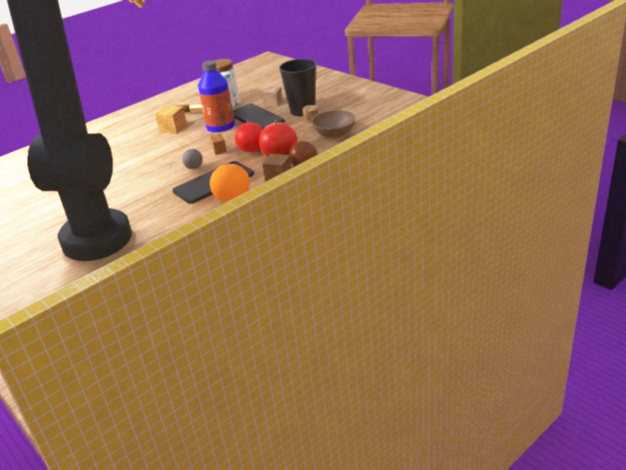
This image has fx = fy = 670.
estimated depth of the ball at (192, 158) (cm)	136
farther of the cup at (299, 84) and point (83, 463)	cup at (299, 84)
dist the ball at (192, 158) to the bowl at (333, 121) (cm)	33
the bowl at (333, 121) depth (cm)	148
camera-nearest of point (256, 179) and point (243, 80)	point (256, 179)
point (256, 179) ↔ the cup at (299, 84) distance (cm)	30
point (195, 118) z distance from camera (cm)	160
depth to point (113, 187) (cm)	136
